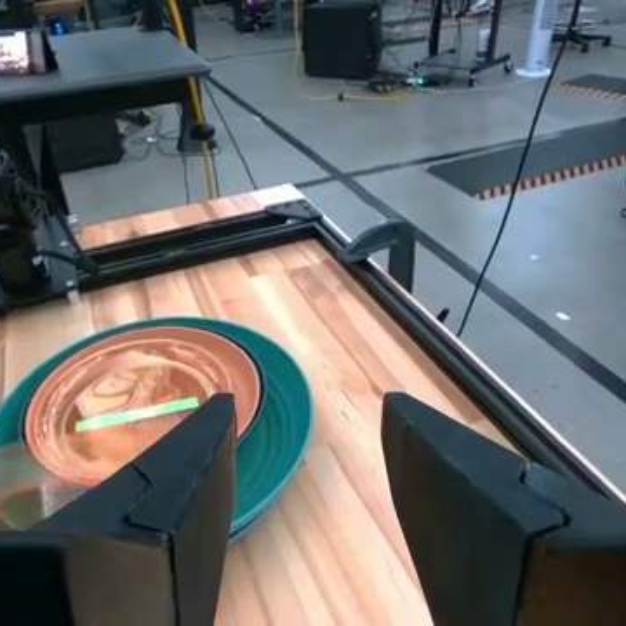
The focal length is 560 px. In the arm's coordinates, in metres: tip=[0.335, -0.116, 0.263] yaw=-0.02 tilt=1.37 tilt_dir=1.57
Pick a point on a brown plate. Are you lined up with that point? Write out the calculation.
Brown plate: pixel (138, 379)
Going straight down, the gripper lands: below the image
Gap right in the image: about -0.136 m
Gap up in the image: about 0.300 m
Image right, in the arm's axes = (cos(yaw), sin(yaw)) = (cos(-0.02), sin(-0.02)) = (1.000, -0.020)
Image up, in the arm's axes = (-sin(yaw), cos(yaw)) = (0.020, 1.000)
Move = gap right * image right + gap up * image up = -0.136 * (1.000, -0.020) + 0.300 * (0.020, 1.000) = (-0.130, 0.303) m
Target = tip + move = (0.335, -0.116) + (-0.130, 0.303) = (0.205, 0.187) m
Distance to move = sqrt((-0.130)^2 + 0.303^2) = 0.330 m
Lined up (within 0.02 m)? 0.330 >= 0.02, so no
